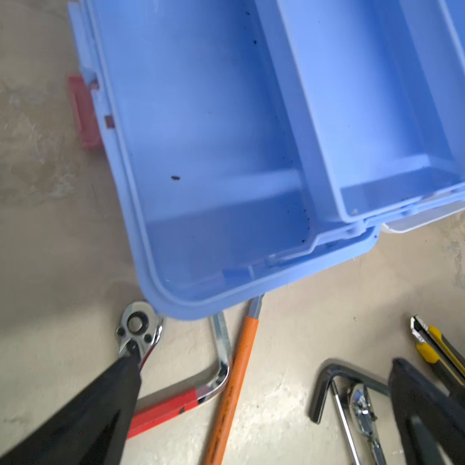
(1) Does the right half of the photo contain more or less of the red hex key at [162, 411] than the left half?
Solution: less
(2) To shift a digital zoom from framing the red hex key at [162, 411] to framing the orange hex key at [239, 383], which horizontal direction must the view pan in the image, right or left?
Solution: right
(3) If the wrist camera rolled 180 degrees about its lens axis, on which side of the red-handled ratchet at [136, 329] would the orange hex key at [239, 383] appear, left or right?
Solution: left
